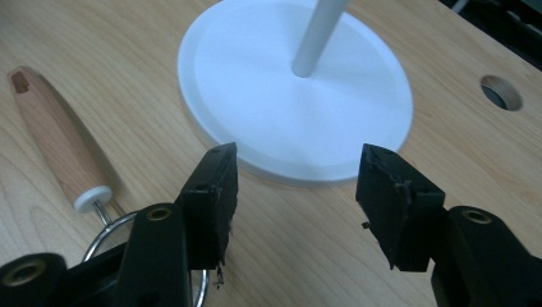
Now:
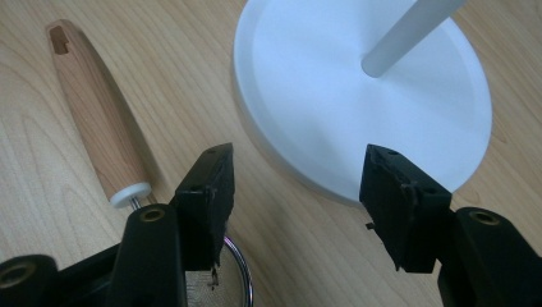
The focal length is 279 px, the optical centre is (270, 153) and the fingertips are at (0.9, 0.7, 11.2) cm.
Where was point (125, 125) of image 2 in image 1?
[85, 144]
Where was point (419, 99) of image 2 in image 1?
[347, 90]
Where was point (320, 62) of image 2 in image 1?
[255, 71]
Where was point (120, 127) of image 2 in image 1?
[79, 144]
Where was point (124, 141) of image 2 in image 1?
[83, 154]
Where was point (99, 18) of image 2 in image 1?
[56, 63]
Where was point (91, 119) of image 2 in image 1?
[52, 140]
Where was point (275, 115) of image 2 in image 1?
[221, 120]
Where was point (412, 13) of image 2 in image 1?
[315, 15]
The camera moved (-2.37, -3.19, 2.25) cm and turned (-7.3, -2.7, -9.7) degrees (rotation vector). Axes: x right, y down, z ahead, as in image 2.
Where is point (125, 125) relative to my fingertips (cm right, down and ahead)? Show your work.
Match in image 1: (85, 144)
Lens distortion: small
Without the rotation = (85, 144) rotated by (7.3, 2.7, 9.7) degrees = (107, 79)
Shift in y = 79 - 125 = -46 px
Pixels from centre = 79 - 153 = -74 px
Depth = (focal length * move down - pixels from centre * move ahead) / shift = (279 * (-3.19) - (-74) * 2.25) / (-46) = (-890.01 - (-166.5)) / (-46) = -723.51 / (-46) = 15.7 cm
Right of the camera = (x - centre x) * depth / focal length = (125 - 270) * 15.7 / 279 = -8.2 cm
Down from the camera = (y - centre y) * depth / focal length = (125 - 153) * 15.7 / 279 = -1.6 cm
Offset = (right, down, depth) - fingertips = (-8.2, -1.6, 15.7) - (0.9, 0.7, 11.2) = (-9.1, -2.3, 4.5) cm
Between the fingers? no
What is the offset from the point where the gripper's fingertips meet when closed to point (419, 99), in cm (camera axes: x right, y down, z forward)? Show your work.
Match in image 1: (347, 90)
Lens distortion: small
Without the rotation = (347, 90) rotated by (7.3, 2.7, 9.7) degrees = (377, 66)
Shift in x = 377 - 419 = -42 px
Pixels from centre = 377 - 270 = 107 px
Depth = (focal length * move right - pixels from centre * move ahead) / shift = (279 * (-2.37) - 107 * 2.25) / (-42) = (-661.23 - 240.75) / (-42) = -901.98 / (-42) = 21.5 cm
Right of the camera = (x - centre x) * depth / focal length = (419 - 270) * 21.5 / 279 = 11.5 cm
Down from the camera = (y - centre y) * depth / focal length = (99 - 153) * 21.5 / 279 = -4.2 cm
Offset = (right, down, depth) - fingertips = (11.5, -4.2, 21.5) - (0.9, 0.7, 11.2) = (10.6, -4.9, 10.3) cm
Between the fingers? no
